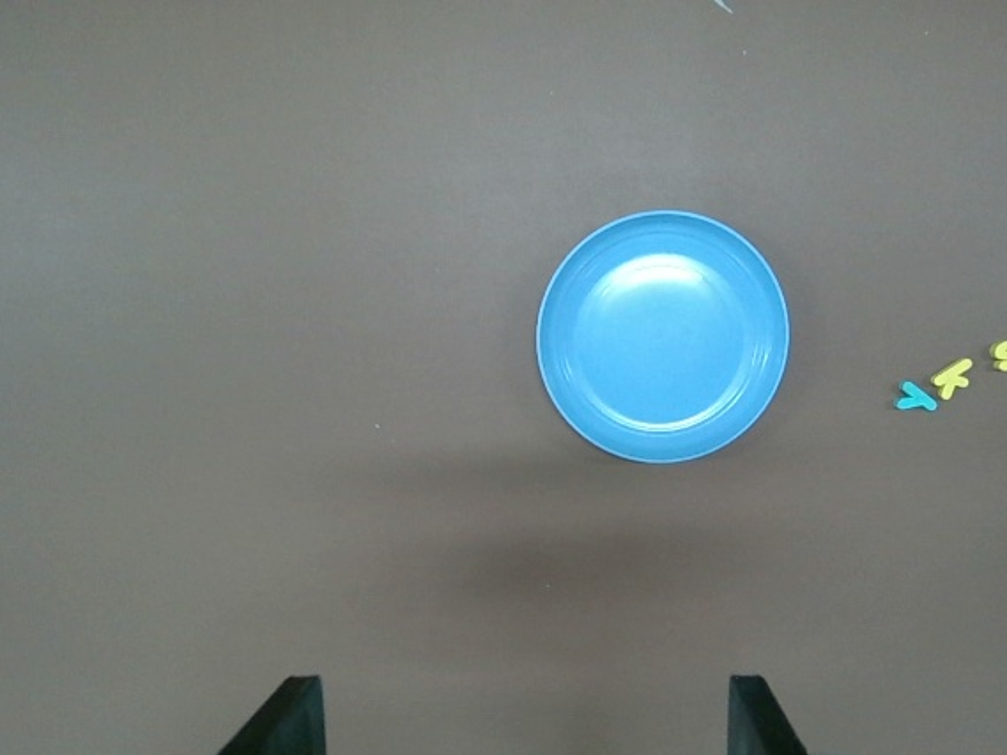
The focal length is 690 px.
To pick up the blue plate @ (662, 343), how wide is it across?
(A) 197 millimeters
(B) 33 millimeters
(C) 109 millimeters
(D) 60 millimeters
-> A
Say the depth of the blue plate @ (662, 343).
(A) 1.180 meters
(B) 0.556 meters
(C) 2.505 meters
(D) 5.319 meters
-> B
